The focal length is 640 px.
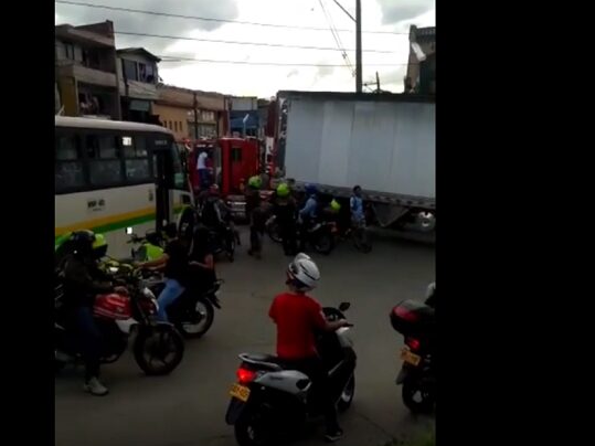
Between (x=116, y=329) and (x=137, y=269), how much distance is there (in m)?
1.36

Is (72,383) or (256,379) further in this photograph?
(72,383)

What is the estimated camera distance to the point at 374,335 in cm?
763

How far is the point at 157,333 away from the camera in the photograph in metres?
5.96

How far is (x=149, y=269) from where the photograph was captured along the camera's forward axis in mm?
7195

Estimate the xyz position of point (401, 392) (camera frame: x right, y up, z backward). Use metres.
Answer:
(0.92, -1.52, -5.83)

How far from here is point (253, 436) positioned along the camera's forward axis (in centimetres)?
455

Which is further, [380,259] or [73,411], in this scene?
[380,259]

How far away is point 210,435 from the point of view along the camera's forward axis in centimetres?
479

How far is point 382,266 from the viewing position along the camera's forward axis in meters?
11.6

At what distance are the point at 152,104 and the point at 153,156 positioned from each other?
25.3 m

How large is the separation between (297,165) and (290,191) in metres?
2.81

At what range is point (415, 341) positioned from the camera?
5105 mm

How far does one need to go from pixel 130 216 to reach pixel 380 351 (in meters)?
5.46

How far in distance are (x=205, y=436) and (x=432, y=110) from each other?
10328 mm

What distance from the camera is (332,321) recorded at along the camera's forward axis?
16.7 ft

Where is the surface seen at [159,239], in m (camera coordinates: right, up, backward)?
(-2.33, -0.27, -10.68)

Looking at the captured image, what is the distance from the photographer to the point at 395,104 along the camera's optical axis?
1378 centimetres

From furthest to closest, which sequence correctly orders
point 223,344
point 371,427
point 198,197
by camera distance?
point 198,197 → point 223,344 → point 371,427

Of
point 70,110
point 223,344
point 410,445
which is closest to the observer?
point 410,445

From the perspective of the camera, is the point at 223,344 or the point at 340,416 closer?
the point at 340,416

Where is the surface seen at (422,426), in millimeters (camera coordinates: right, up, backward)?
(977, -1602, -5136)

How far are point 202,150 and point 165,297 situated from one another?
12.2 meters
